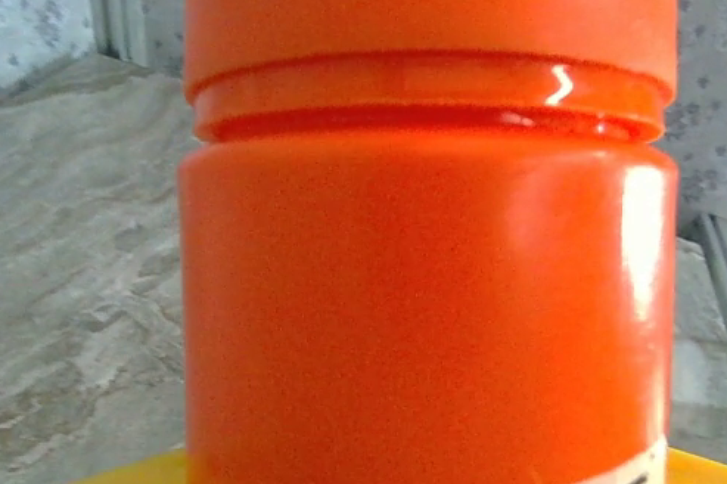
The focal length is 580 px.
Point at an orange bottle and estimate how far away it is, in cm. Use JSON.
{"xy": [428, 196], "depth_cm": 4.7}
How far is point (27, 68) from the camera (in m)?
0.578
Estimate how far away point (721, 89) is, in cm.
60.7
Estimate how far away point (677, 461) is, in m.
0.076
